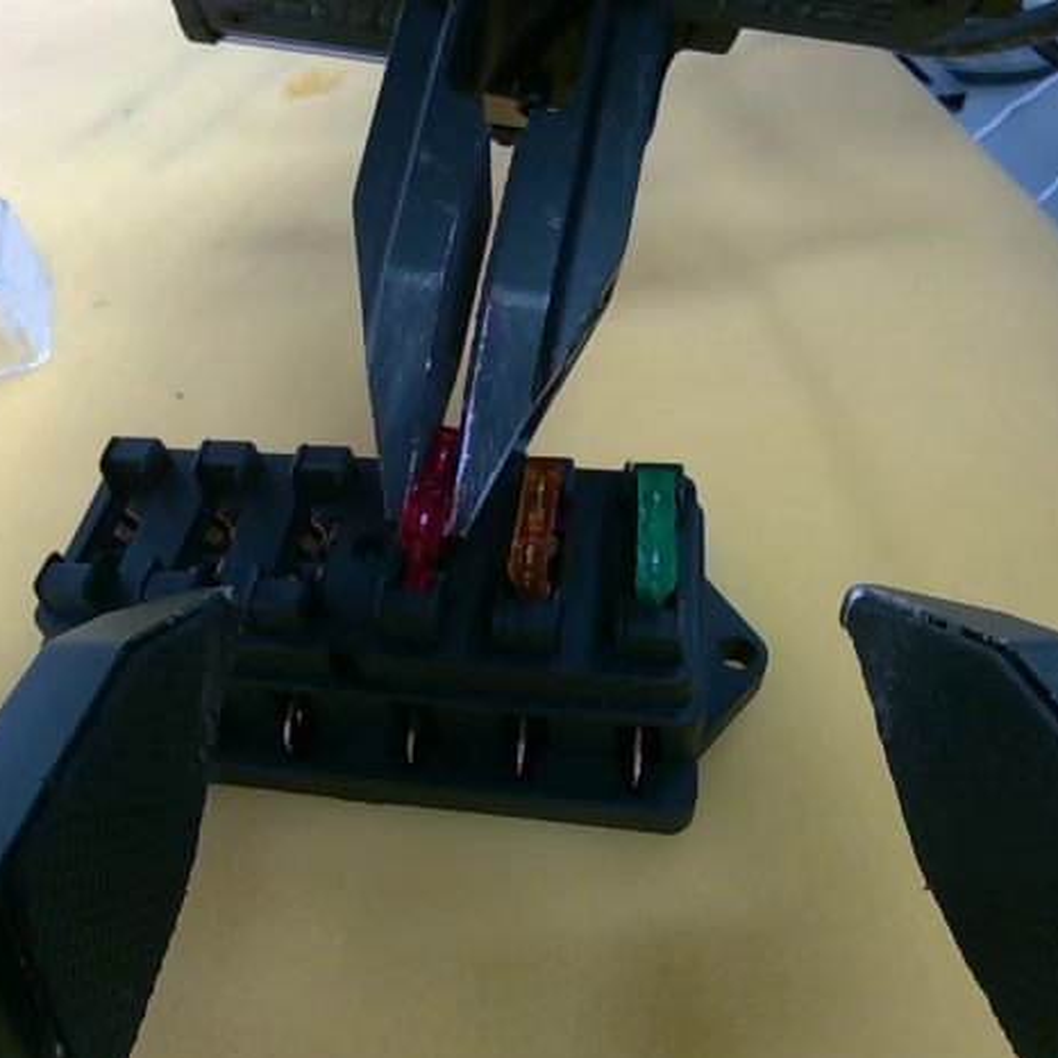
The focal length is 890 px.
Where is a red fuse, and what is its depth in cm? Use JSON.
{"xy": [427, 505], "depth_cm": 11.5}
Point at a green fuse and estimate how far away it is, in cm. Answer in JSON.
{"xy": [652, 532], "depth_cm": 11.7}
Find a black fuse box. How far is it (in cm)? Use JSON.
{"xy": [387, 661], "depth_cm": 11.9}
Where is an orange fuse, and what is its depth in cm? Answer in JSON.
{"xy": [534, 523], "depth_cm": 11.9}
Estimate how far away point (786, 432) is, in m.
0.168
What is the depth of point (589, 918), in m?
0.117
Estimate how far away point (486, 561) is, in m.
0.123
